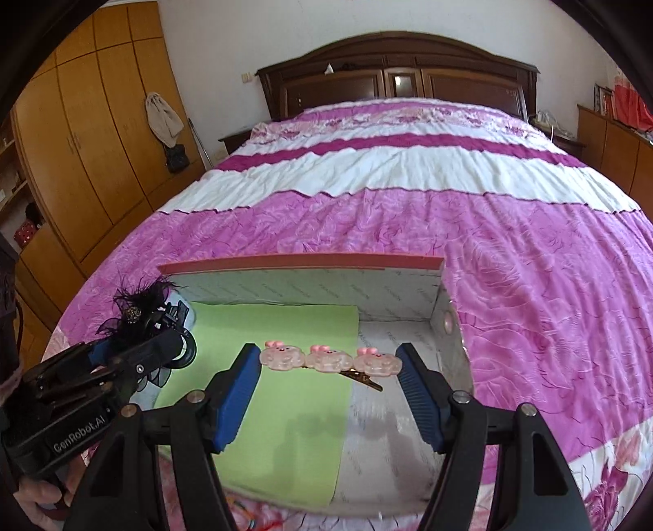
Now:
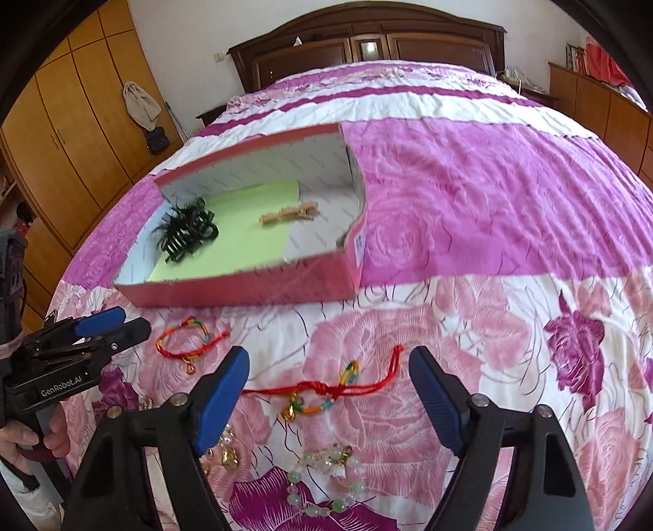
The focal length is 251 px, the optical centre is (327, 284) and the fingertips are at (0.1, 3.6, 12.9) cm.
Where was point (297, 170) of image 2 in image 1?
[361, 297]
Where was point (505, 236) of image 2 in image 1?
[582, 413]
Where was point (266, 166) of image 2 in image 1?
[318, 287]
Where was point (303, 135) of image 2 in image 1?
[384, 265]
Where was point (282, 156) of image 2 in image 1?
[344, 280]
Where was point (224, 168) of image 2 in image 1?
[256, 277]
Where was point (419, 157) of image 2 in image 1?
[506, 283]
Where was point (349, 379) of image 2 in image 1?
out of view
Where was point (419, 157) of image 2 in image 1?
[506, 282]
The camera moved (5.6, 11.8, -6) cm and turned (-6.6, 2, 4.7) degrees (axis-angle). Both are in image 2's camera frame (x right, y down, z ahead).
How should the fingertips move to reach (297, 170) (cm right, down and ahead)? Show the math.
In image 1: (361, 297)
Lens distortion: too large to triangulate
Estimated depth ≈ 26.8 cm
Right of the camera ≈ -3.4 cm
Down from the camera ≈ -13.2 cm
From the fingertips = (right, down, depth) − fingertips = (-3.4, -13.2, 26.8) − (0.1, 3.6, 12.9) = (-3.5, -16.8, 13.9) cm
Between the fingers? no
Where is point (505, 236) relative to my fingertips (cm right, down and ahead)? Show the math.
In image 1: (582, 413)
Lens distortion: too large to triangulate
Estimated depth ≈ 17.6 cm
Right of the camera ≈ 15.6 cm
Down from the camera ≈ -4.1 cm
From the fingertips = (right, down, depth) − fingertips = (15.6, -4.1, 17.6) − (0.1, 3.6, 12.9) = (15.5, -7.7, 4.7) cm
Between the fingers? no
